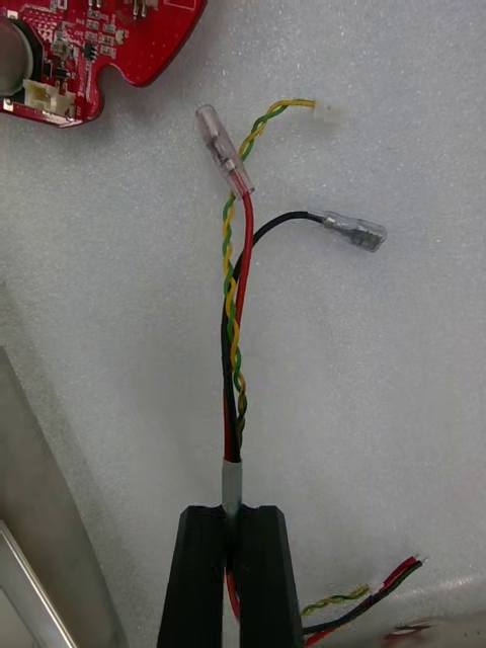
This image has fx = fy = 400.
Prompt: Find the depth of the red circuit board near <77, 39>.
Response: 91 millimeters.

